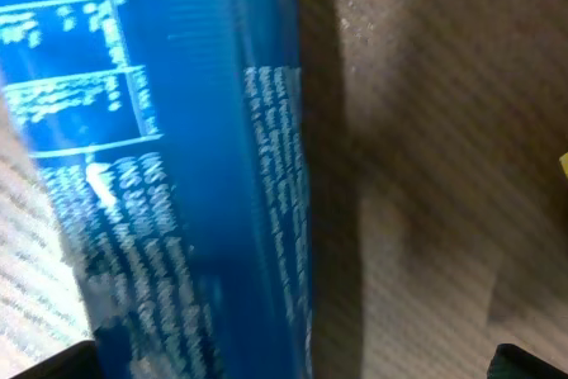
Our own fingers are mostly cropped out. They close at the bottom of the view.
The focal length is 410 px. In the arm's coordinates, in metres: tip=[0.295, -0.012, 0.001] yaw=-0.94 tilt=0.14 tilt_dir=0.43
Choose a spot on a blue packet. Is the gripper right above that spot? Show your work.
Blue packet: pixel (148, 75)
Where the gripper would land: (289, 332)
Offset right in the image ≈ -0.018 m
Offset up in the image ≈ 0.062 m
Image right, in the arm's axes = (cos(yaw), sin(yaw)) = (cos(-0.94), sin(-0.94)) = (0.590, -0.808)
Image up, in the arm's axes = (-sin(yaw), cos(yaw)) = (0.808, 0.590)
Move = offset right × image right + offset up × image up = -0.018 × (0.590, -0.808) + 0.062 × (0.808, 0.590) = (0.039, 0.051) m
Goal = tip + move = (0.295, -0.012) + (0.039, 0.051) = (0.334, 0.039) m
Length of the move = √(0.039² + 0.051²) = 0.064 m
Lined up (within 0.02 m)? 0.064 ≥ 0.02, so no
